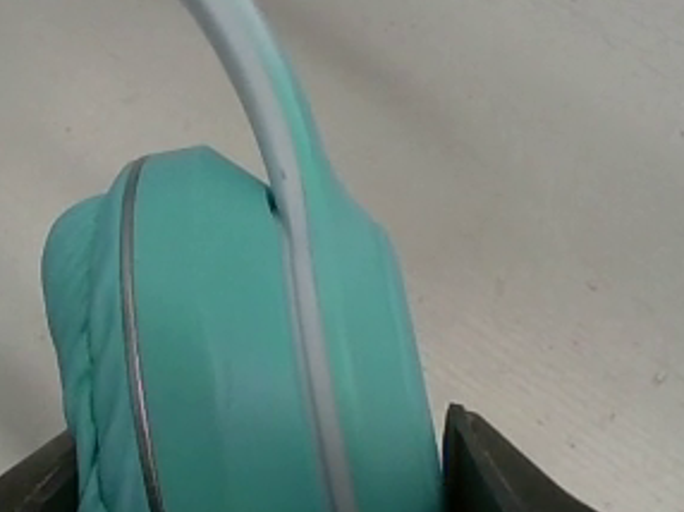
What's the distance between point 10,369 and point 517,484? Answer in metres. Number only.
0.282

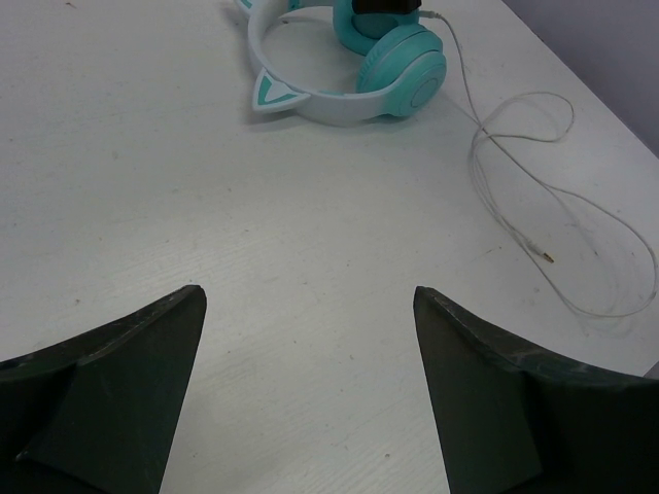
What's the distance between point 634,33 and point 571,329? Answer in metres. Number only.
0.472

